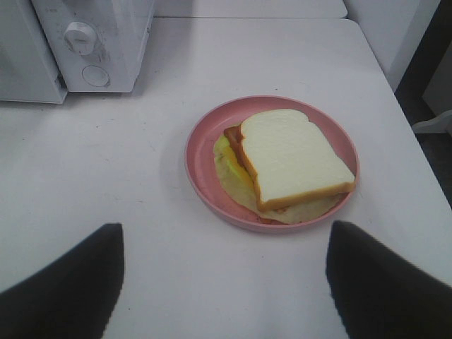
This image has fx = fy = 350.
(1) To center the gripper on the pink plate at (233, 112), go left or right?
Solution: The pink plate at (233, 112)? right.
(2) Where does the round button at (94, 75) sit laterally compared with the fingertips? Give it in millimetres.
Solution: That's 174 millimetres to the left.
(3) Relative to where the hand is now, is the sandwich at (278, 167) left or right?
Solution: Easy: right.
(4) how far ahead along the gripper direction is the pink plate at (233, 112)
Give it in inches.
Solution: 14.8 inches forward.
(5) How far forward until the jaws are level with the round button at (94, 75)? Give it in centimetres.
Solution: About 40.5 centimetres, forward only.
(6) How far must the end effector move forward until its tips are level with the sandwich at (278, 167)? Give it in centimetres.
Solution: Around 25.5 centimetres to go.
